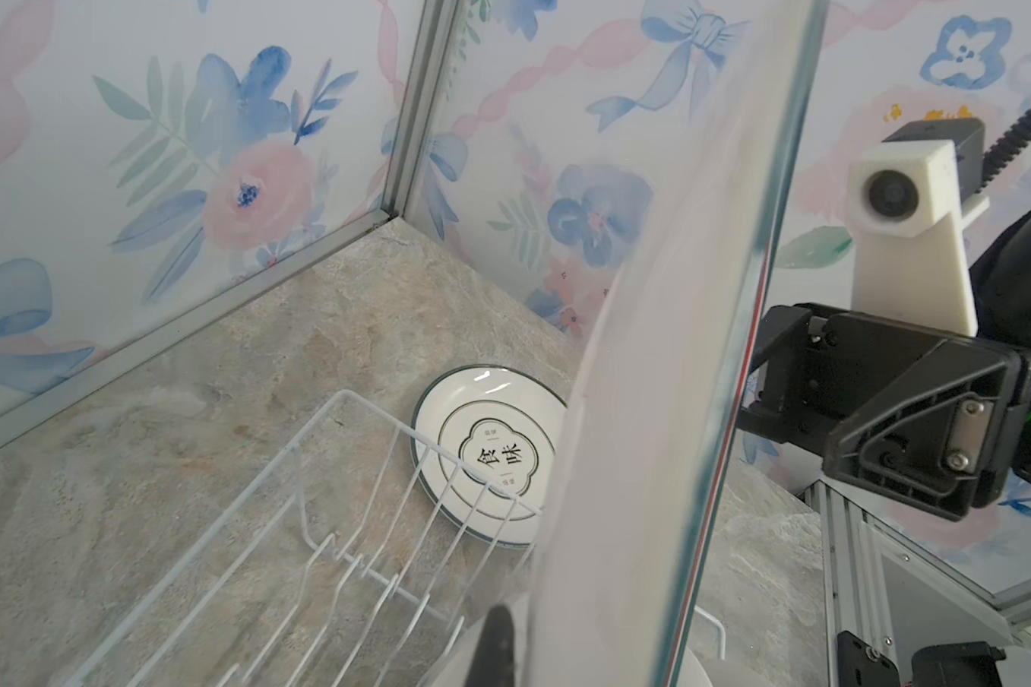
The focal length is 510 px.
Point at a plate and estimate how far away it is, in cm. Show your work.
Position in the image: (488, 412)
Edges: (464, 525), (499, 366)
Apparent span = √((499 − 464)² + (525 − 366)²) = 163 px
Actual span ≈ 17.2 cm
Depth = focal length × actual span ÷ apparent span = 510 × 17.2 ÷ 163 = 53.8 cm
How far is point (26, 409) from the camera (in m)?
0.40
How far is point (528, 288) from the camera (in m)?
0.77
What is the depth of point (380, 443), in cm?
48.8
